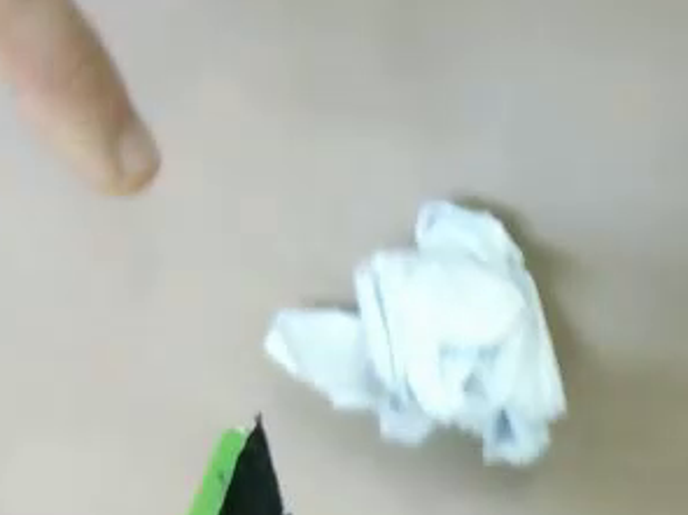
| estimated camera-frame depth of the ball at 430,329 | 173 mm. |
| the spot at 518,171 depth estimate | 198 mm. |
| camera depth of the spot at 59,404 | 256 mm. |
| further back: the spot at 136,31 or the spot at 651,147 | The spot at 136,31. |
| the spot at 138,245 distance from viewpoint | 238 mm. |
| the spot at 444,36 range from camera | 201 mm. |
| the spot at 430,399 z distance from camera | 171 mm. |
